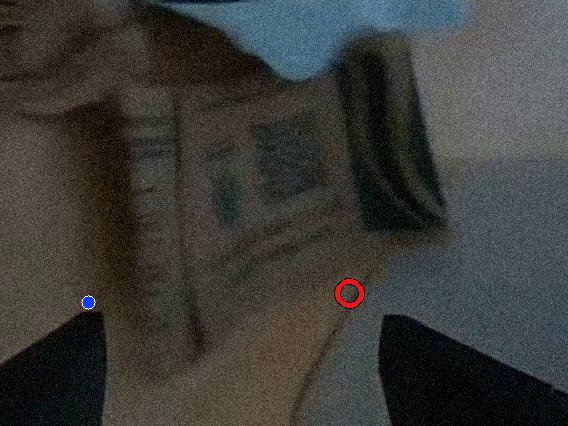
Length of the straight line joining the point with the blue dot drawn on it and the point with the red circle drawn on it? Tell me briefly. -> Best guess: 9.2 centimeters.
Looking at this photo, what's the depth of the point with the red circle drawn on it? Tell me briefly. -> 21.6 centimeters, roughly.
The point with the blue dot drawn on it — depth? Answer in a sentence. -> Its depth is about 18.8 centimeters.
